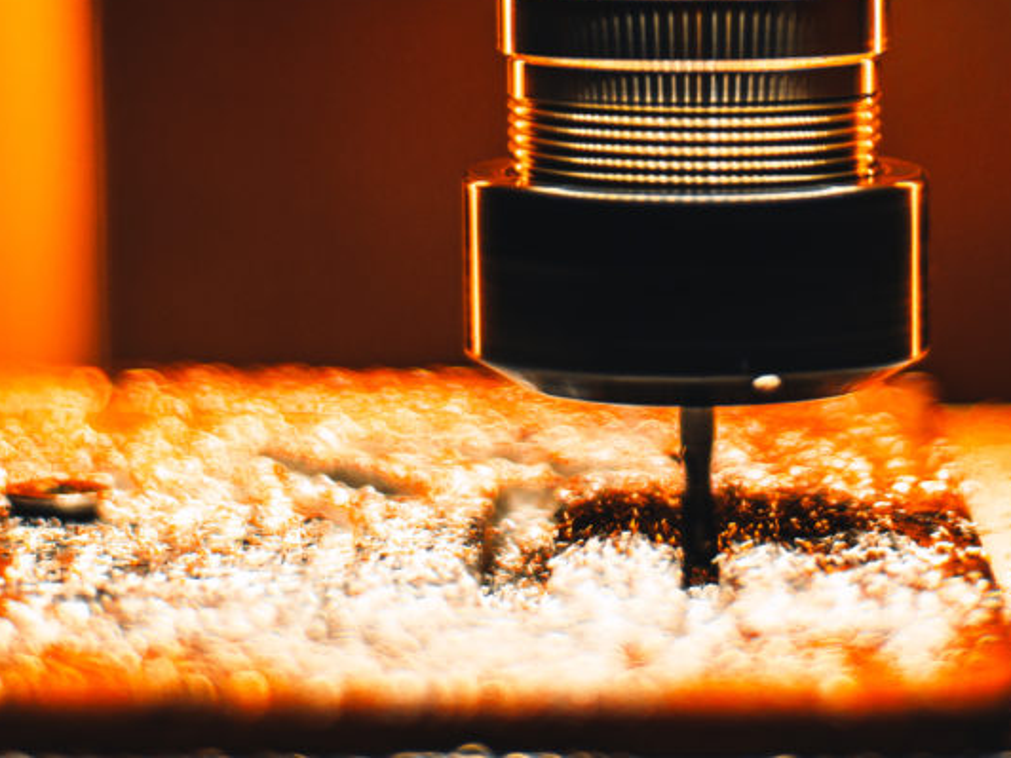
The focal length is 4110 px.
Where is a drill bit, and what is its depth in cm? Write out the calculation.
Location: (698, 496)
Edge pixels: (696, 586), (698, 409)
Size in pixels = √((698 - 696)² + (586 - 409)²) = 177 px
True size ≈ 1.9 cm
Depth = focal length · true size / size in pixels = 4110 · 1.9 / 177 = 44.1 cm
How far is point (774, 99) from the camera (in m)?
0.430
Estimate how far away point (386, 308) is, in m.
0.597
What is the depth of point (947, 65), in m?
0.583
